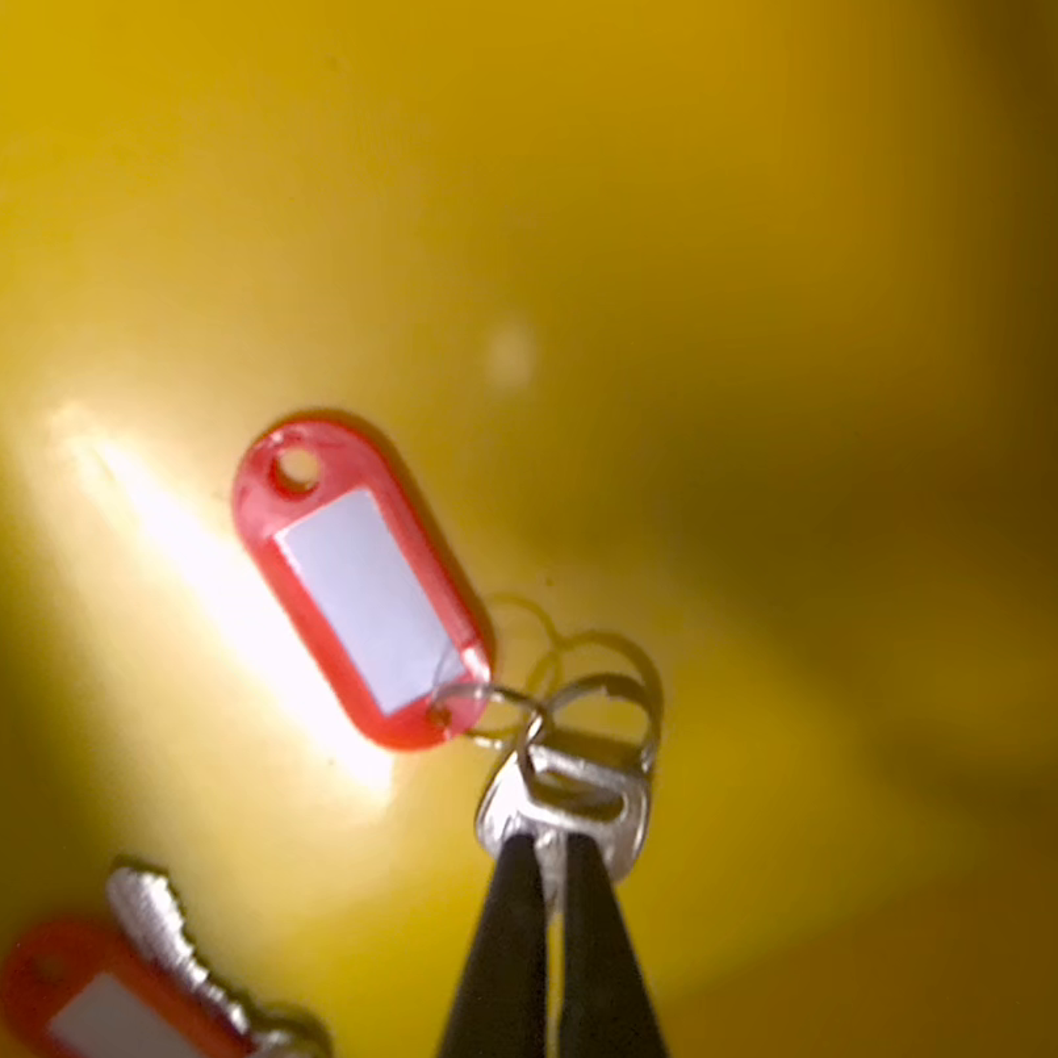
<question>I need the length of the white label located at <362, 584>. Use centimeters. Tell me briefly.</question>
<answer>3.0 cm.</answer>
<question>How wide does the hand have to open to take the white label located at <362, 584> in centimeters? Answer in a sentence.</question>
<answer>I'd put it at 1.3 cm.</answer>
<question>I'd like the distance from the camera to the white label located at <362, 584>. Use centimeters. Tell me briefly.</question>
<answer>12.2 cm from the camera.</answer>
